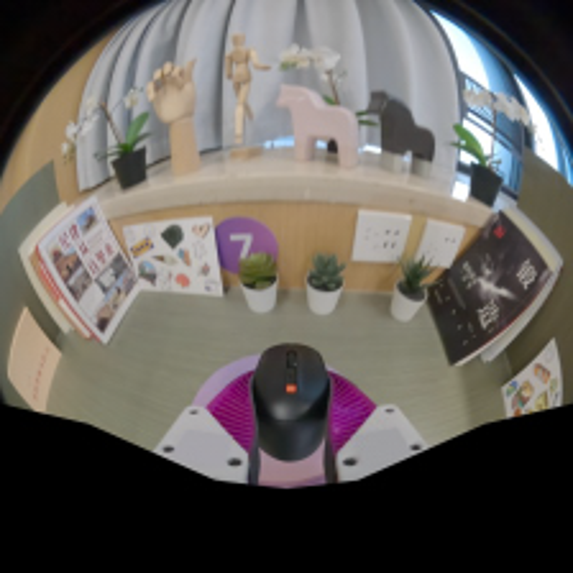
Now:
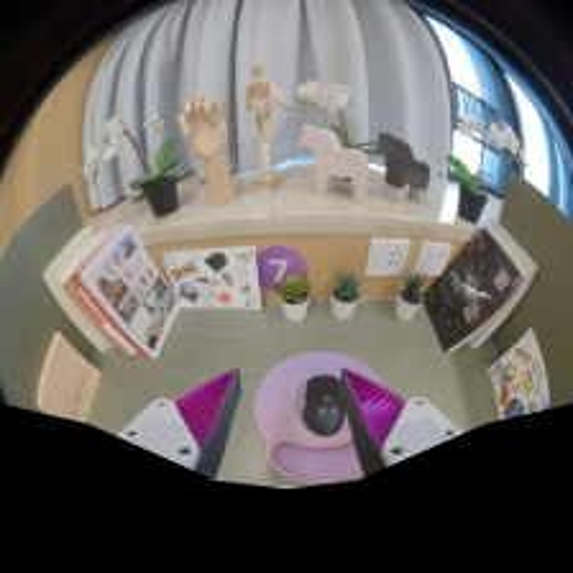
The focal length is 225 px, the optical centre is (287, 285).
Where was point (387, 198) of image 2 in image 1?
[382, 167]
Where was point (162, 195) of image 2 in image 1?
[128, 166]
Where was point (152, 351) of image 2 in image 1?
[102, 335]
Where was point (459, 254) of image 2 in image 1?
[472, 241]
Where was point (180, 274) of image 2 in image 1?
[138, 251]
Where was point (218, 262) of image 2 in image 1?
[175, 236]
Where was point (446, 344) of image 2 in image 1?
[454, 355]
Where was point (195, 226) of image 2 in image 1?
[150, 194]
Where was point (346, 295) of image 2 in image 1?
[324, 282]
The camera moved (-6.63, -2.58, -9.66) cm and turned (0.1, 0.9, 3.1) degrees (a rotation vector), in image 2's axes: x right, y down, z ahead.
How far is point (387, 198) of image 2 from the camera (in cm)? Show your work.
Match in image 1: (382, 167)
Lens distortion: too large to triangulate
Depth ≈ 43.8 cm
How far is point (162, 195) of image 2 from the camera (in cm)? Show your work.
Match in image 1: (128, 166)
Lens distortion: too large to triangulate
Depth ≈ 40.7 cm
